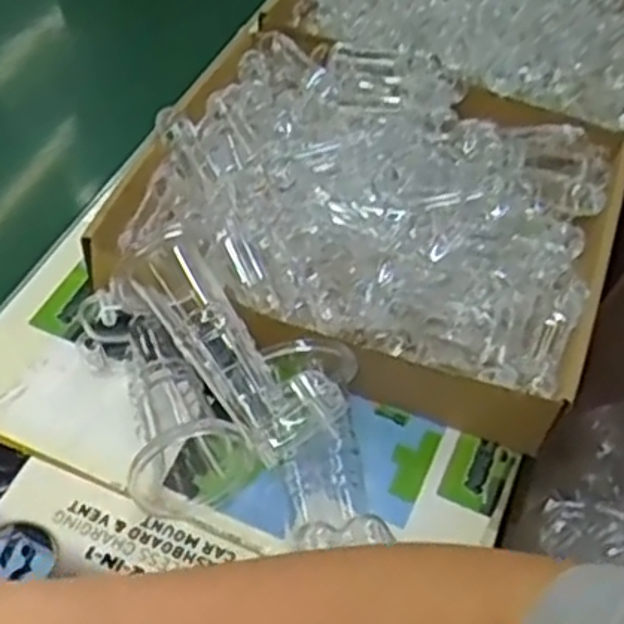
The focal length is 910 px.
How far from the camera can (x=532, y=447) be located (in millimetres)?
547

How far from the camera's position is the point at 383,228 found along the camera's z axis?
1.835ft

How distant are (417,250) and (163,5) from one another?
0.88 m

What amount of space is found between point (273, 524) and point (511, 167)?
1.014ft

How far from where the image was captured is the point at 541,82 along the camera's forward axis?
2.463 ft

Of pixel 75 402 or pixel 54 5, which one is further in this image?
pixel 54 5

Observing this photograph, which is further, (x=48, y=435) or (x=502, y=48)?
(x=502, y=48)

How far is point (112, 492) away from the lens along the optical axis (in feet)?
1.64

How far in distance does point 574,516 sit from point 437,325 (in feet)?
0.84

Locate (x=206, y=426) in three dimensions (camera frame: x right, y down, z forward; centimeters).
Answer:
(-5.6, 6.0, 47.1)

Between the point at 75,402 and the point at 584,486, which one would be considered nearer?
the point at 75,402

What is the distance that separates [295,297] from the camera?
556mm

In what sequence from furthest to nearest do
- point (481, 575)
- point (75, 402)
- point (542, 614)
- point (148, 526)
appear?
point (75, 402) > point (148, 526) > point (481, 575) > point (542, 614)

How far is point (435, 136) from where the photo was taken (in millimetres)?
672

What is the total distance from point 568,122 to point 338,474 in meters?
0.36

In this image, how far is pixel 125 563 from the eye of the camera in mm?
475

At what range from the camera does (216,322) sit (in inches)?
19.00

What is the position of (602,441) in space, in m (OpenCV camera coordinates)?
(0.281, 0.127, 0.898)

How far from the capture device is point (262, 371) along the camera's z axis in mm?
496

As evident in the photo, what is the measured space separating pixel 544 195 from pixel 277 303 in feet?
0.71

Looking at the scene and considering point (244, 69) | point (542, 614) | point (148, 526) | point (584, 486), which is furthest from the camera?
point (584, 486)

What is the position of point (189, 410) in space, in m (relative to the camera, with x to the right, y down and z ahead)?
(-0.071, 0.057, 0.518)

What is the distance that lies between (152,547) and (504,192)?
0.33 metres
